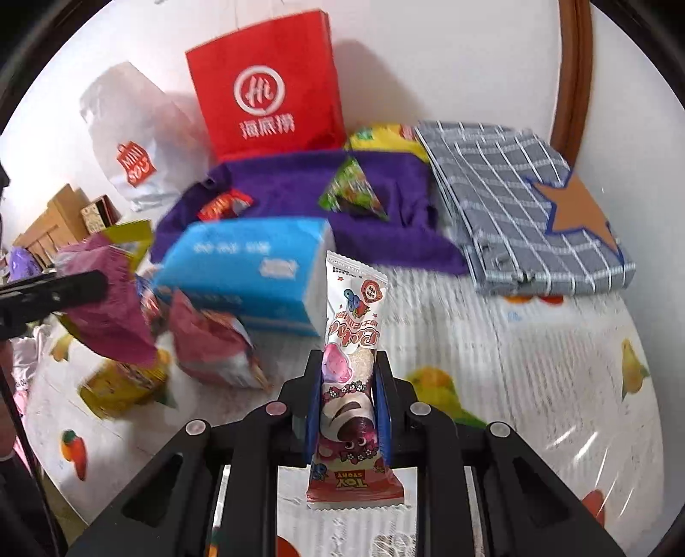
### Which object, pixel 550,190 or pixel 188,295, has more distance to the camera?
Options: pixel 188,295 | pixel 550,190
pixel 550,190

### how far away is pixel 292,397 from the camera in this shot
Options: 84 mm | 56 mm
84 mm

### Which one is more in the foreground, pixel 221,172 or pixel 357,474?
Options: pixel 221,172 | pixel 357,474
pixel 357,474

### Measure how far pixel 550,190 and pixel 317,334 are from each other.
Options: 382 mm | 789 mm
382 mm

